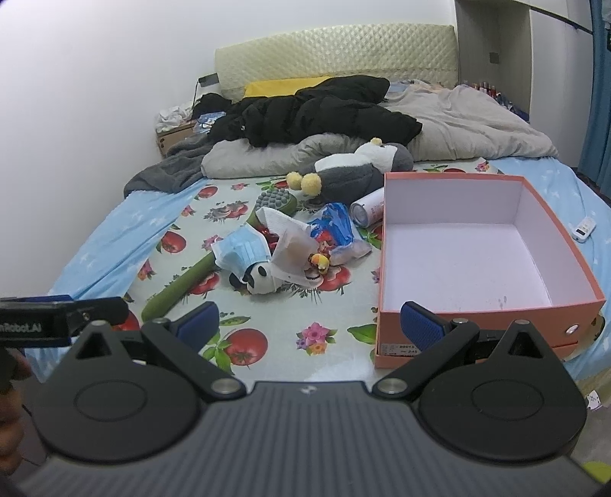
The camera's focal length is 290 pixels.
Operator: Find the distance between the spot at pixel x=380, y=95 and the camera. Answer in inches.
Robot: 40.2 inches.
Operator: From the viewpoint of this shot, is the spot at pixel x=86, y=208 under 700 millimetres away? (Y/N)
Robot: N.
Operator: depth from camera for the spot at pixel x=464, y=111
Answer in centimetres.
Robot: 100.1 centimetres.
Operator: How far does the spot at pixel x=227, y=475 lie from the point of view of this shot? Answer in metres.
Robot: 0.034 metres.
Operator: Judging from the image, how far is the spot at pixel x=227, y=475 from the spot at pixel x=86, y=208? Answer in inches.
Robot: 70.5 inches.
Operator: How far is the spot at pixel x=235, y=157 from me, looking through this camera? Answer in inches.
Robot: 36.7 inches.
